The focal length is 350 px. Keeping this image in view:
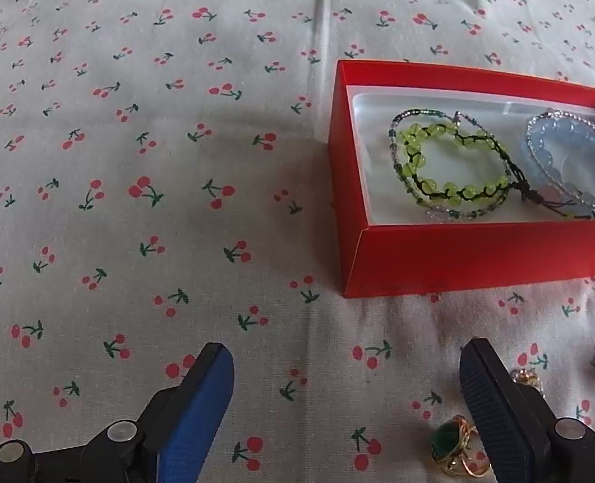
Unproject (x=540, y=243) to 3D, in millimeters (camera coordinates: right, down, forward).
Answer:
(96, 1, 144)

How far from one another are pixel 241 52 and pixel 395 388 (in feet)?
0.696

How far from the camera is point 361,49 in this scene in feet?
0.813

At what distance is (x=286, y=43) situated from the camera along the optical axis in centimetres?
24.4

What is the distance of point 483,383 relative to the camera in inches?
3.34

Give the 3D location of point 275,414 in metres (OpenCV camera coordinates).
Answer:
(-0.010, 0.068, 0.152)

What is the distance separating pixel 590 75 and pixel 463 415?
0.285 meters

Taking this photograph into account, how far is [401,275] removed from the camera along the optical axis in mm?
160

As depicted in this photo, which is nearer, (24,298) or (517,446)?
(517,446)

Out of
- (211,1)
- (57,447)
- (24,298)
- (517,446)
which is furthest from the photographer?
(211,1)

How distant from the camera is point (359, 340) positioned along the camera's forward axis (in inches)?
6.67

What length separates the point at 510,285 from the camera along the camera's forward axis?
17.8 cm

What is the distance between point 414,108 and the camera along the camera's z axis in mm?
179

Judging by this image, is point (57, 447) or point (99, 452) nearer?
point (99, 452)

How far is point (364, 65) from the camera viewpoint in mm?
176

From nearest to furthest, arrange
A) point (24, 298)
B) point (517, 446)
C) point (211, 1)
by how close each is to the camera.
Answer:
point (517, 446), point (24, 298), point (211, 1)

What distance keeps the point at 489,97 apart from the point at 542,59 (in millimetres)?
125

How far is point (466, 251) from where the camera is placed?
0.480ft

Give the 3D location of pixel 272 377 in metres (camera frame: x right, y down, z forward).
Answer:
(-0.011, 0.055, 0.159)

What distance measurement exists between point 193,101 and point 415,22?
0.165m

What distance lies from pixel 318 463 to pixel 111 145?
185 millimetres

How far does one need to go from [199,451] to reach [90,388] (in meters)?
0.097

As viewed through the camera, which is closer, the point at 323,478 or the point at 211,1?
the point at 323,478
